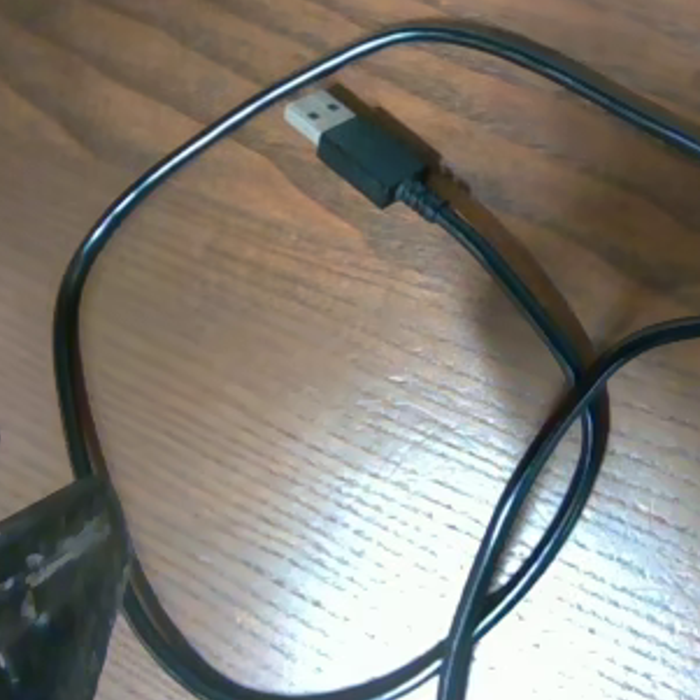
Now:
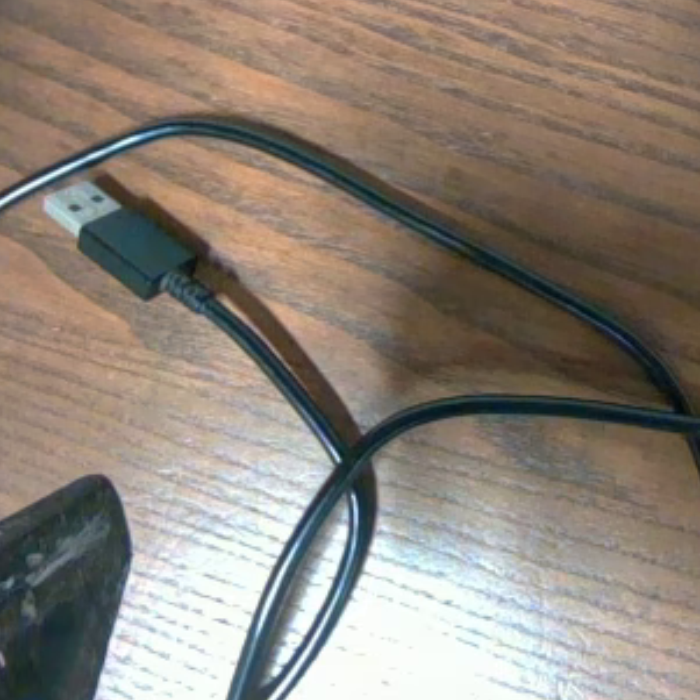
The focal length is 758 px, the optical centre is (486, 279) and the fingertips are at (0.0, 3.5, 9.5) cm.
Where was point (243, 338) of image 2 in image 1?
[477, 249]
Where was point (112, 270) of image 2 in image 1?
[351, 179]
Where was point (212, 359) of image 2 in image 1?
[443, 270]
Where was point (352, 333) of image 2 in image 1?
[586, 247]
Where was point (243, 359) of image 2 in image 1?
[474, 270]
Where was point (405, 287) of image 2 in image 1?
[645, 199]
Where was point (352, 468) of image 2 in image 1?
[589, 389]
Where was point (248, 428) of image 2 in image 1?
[478, 340]
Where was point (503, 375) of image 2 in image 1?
out of view
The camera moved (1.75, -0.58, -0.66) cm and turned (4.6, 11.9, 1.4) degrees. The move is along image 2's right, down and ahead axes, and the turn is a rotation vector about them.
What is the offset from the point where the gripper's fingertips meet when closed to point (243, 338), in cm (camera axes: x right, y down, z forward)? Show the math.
Same point in image 1: (477, 249)
Lens distortion: small
Corrected for the turn = (477, 249) rotated by (-4.6, -11.9, -1.4) degrees = (317, 312)
Parallax in x = 317 − 243 = 74 px
Pixels from centre = 317 − 486 = -169 px
Depth = (focal length × move right − pixels from centre × move ahead) ÷ parallax = (758 × 1.75 − (-169) × (-0.66)) ÷ 74 = (1326.5 − 111.54) ÷ 74 = 1214.96 ÷ 74 = 16.4 cm
Right of the camera = (x − centre x) × depth ÷ focal length = (243 − 486) × 16.4 ÷ 758 = -5.3 cm
Down from the camera = (y − centre y) × depth ÷ focal length = (338 − 279) × 16.4 ÷ 758 = 1.3 cm
From the fingertips = (right, down, depth) − fingertips = (-5.3, 1.3, 16.4) − (0.0, 3.5, 9.5) = (-5.3, -2.2, 6.9) cm
Between the fingers? no
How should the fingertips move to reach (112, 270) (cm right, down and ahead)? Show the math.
Same point in image 1: (351, 179)
Lens distortion: small
Corrected for the turn = (351, 179) rotated by (-4.6, -11.9, -1.4) degrees = (180, 242)
Parallax in x = 180 − 112 = 68 px
Pixels from centre = 180 − 486 = -306 px
Depth = (focal length × move right − pixels from centre × move ahead) ÷ parallax = (758 × 1.75 − (-306) × (-0.66)) ÷ 68 = (1326.5 − 201.96) ÷ 68 = 1124.54 ÷ 68 = 16.5 cm
Right of the camera = (x − centre x) × depth ÷ focal length = (112 − 486) × 16.5 ÷ 758 = -8.1 cm
Down from the camera = (y − centre y) × depth ÷ focal length = (270 − 279) × 16.5 ÷ 758 = -0.2 cm
From the fingertips = (right, down, depth) − fingertips = (-8.1, -0.2, 16.5) − (0.0, 3.5, 9.5) = (-8.1, -3.7, 7.0) cm
Between the fingers? no
